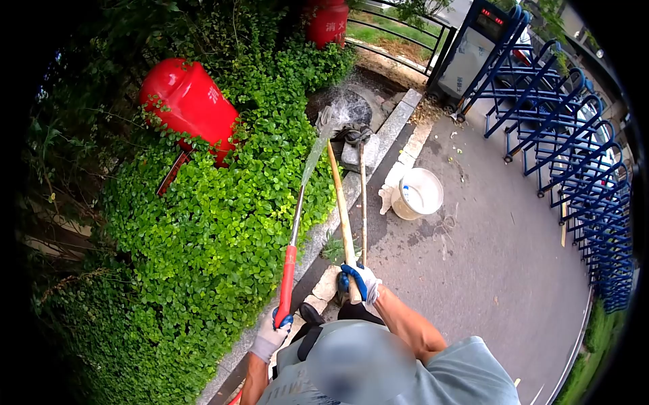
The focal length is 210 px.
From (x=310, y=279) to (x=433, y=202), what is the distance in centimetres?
96.8

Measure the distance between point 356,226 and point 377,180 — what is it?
1.225 feet

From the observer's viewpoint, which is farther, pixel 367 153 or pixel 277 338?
pixel 367 153

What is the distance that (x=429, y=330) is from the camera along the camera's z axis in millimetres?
357

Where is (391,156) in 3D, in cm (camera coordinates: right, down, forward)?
(48.5, -41.8, 152.5)

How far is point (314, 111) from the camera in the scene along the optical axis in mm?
1500

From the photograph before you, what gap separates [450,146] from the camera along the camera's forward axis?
5.199ft

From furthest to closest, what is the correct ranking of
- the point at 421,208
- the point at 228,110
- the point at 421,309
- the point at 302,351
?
the point at 421,208 → the point at 421,309 → the point at 228,110 → the point at 302,351

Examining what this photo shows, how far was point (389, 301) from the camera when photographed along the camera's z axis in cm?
47.1

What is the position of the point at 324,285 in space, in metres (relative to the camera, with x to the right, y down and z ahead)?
(-0.027, 0.479, 1.274)

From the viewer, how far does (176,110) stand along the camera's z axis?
2.503 feet

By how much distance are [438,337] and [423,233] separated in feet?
3.717

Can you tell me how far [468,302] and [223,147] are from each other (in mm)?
2041

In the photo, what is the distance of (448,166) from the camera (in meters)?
1.540

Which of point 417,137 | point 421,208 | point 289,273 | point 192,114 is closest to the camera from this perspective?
point 289,273

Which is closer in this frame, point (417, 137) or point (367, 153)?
point (367, 153)

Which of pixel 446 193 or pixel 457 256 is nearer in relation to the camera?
pixel 457 256

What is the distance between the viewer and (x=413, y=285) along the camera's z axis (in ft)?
4.177

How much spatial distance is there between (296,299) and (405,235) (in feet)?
2.796

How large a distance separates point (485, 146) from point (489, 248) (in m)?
1.034

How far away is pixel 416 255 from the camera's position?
133.7cm

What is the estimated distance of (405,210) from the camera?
126.5 centimetres

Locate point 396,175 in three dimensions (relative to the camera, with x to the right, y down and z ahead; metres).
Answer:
(0.512, -0.263, 1.504)
